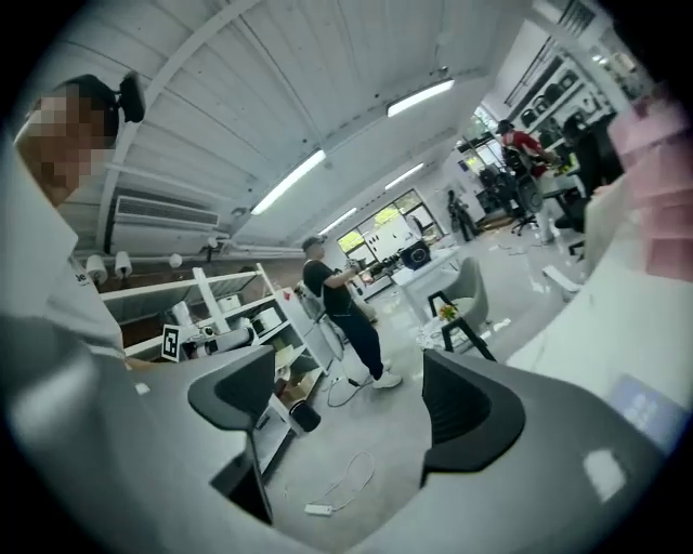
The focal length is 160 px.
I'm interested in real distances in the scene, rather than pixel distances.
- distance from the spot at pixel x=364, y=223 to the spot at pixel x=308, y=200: 7.9 feet.
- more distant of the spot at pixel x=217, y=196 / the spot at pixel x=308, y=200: The spot at pixel x=308, y=200.
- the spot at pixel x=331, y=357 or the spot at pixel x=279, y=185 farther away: The spot at pixel x=331, y=357.
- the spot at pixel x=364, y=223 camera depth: 17.1 feet.
